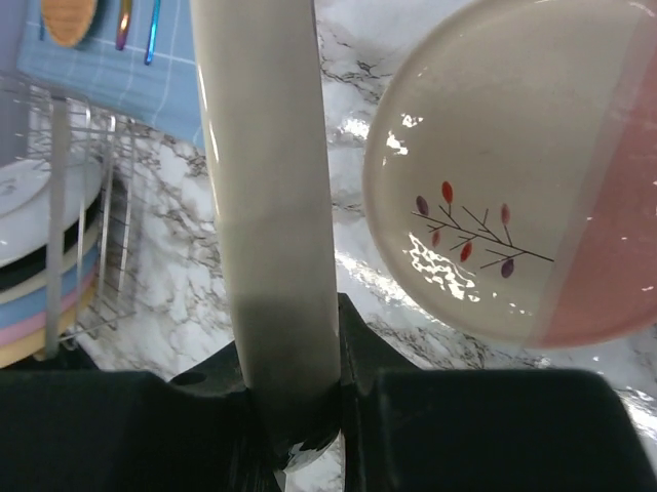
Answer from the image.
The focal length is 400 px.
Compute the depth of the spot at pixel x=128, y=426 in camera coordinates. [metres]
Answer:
0.034 m.
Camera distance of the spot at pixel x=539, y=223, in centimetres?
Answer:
23.4 cm.
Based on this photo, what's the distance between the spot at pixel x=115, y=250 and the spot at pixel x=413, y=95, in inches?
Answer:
18.5 in.
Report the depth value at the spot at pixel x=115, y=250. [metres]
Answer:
0.559 m.
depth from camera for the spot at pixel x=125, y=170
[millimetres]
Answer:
526 mm.
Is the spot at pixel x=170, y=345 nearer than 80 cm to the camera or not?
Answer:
Yes.
